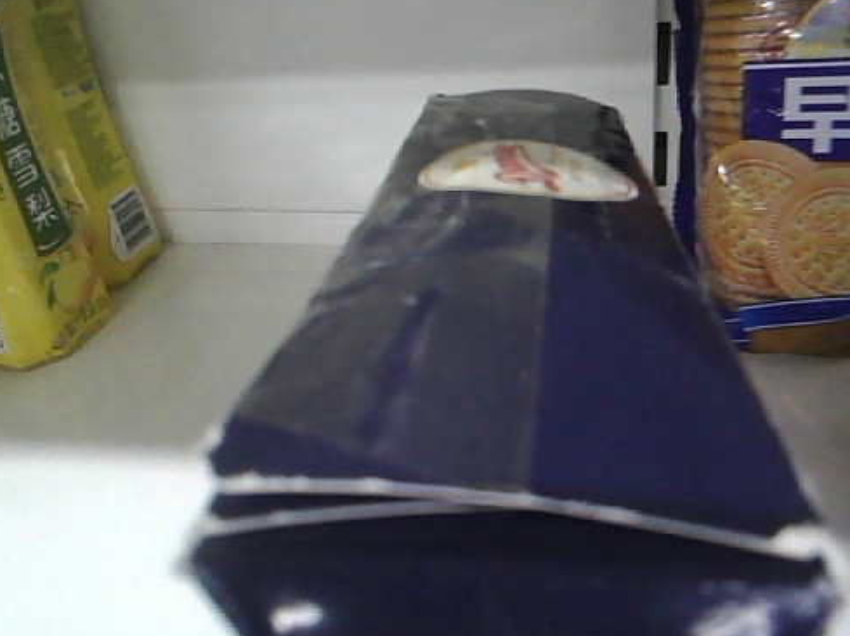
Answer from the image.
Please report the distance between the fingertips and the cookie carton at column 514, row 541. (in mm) The gap between the jaw tips and the cookie carton at column 514, row 541 is about 59 millimetres.
